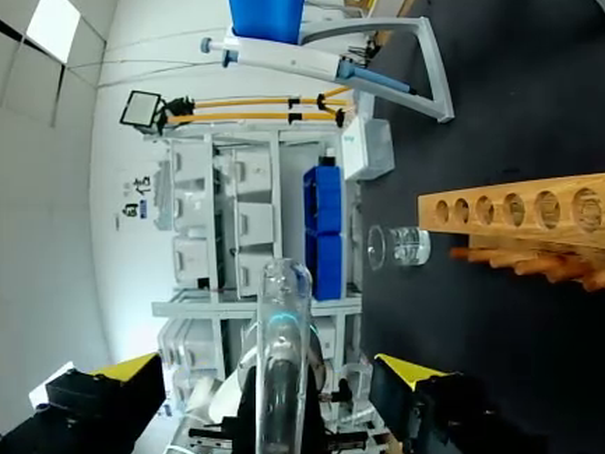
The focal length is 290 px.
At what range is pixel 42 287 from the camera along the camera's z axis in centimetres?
146.8

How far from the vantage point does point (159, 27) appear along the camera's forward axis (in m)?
2.212

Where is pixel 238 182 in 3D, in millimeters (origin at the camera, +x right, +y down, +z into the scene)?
(-382, -274, 1738)

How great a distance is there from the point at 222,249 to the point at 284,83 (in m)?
1.502

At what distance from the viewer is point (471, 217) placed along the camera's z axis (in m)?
0.202

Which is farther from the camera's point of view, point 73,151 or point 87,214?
point 87,214

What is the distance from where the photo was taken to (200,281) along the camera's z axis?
2.056 metres

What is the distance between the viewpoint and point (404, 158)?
48.9cm

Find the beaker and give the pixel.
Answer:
(398, 247)

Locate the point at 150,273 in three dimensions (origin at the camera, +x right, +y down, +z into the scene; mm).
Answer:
(-1301, 379, 2267)

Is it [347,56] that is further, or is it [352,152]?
[347,56]

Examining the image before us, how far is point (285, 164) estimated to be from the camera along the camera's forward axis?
235.6cm

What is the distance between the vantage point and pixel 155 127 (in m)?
1.495

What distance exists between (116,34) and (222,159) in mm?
2307

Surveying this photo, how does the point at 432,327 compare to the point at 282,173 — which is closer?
the point at 432,327

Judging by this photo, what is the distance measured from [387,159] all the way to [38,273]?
224.2 cm

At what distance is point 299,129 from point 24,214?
6.420ft

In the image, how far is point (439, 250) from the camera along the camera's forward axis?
39.0cm
